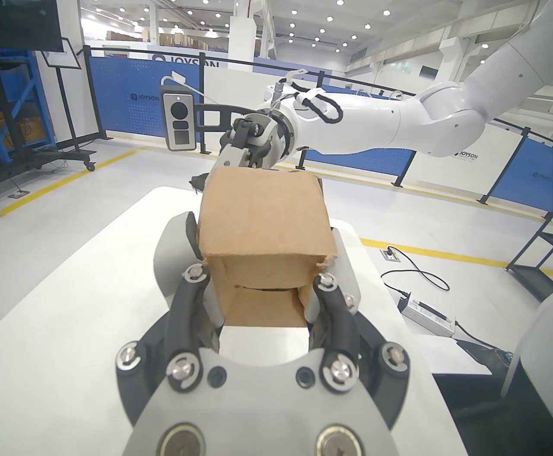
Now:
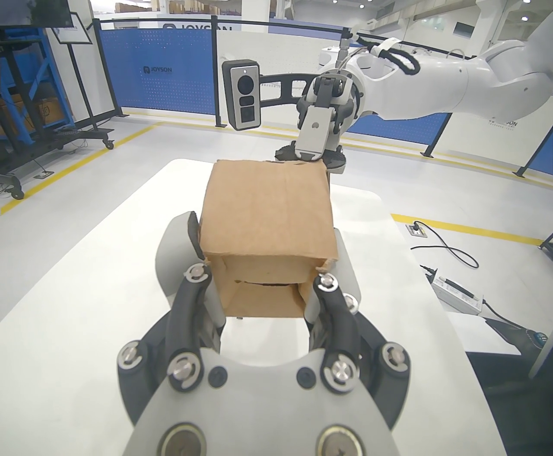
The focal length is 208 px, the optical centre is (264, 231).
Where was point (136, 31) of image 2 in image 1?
[126, 60]
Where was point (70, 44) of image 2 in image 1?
[58, 67]
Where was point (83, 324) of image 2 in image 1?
[57, 355]
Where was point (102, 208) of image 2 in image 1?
[78, 231]
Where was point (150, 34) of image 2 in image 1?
[140, 64]
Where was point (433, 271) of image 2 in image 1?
[407, 294]
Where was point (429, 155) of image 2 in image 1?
[399, 185]
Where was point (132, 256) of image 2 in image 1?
[109, 284]
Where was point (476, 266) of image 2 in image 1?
[447, 288]
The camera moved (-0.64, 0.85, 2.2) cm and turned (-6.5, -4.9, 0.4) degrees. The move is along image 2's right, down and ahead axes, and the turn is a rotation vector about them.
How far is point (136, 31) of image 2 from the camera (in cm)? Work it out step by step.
Match in image 1: (126, 60)
Lens distortion: too large to triangulate
Depth ≈ 226.3 cm
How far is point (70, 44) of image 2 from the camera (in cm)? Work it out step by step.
Match in image 1: (58, 67)
Lens distortion: too large to triangulate
Depth ≈ 174.3 cm
